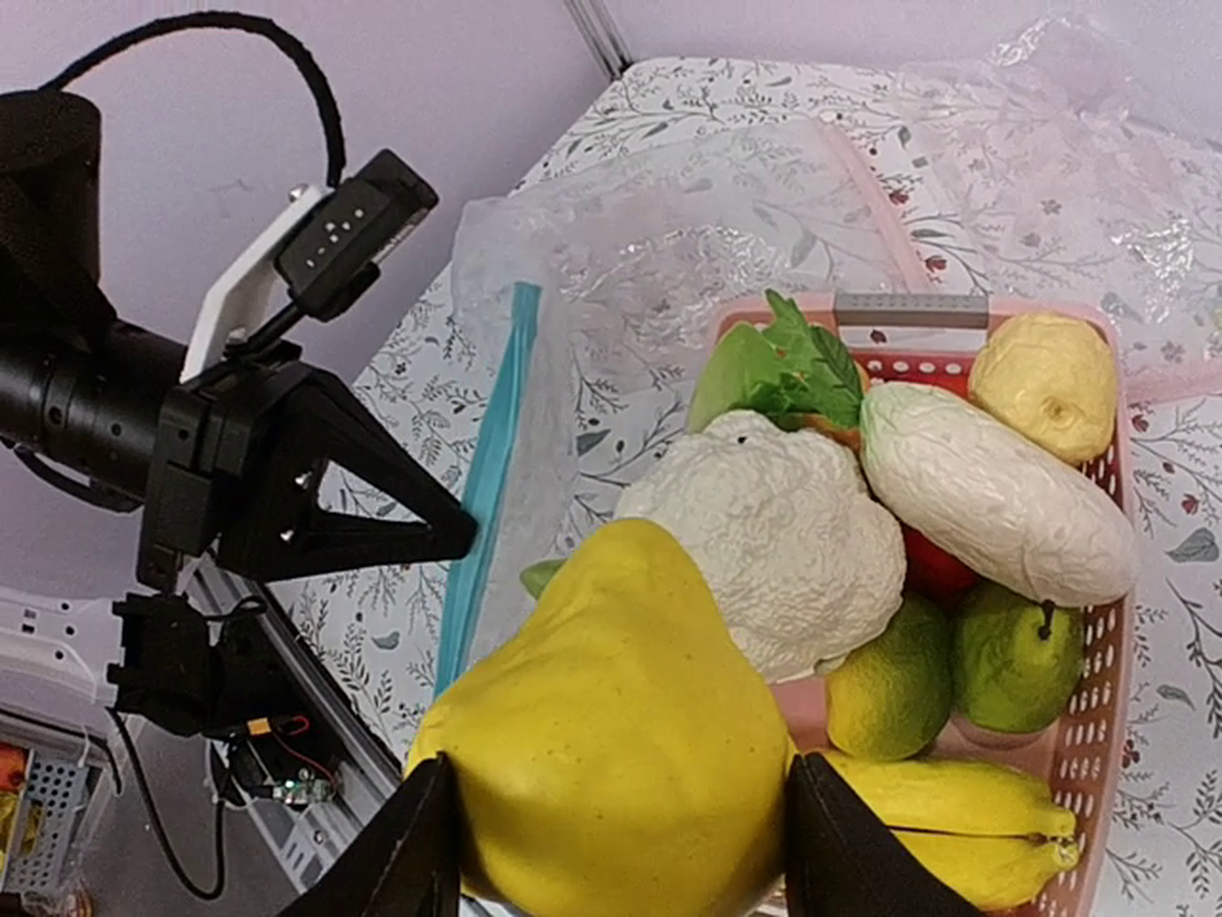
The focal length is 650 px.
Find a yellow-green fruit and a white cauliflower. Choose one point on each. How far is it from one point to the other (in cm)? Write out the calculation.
Yellow-green fruit: at (890, 679), depth: about 22.8 cm
White cauliflower: at (785, 535), depth: about 21.0 cm
Offset across the image: about 7.9 cm
Depth offset = 22.8 - 21.0 = 1.8 cm
Distance = sqrt(offset across the image^2 + depth offset^2) = sqrt(7.9^2 + 1.8^2) = 8.1 cm
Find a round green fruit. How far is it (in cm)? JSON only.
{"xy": [1012, 650], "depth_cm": 20.5}
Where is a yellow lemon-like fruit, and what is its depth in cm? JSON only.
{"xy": [621, 746], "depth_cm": 8.5}
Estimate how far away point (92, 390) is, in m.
0.162
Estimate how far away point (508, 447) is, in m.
0.213
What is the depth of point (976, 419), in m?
0.207
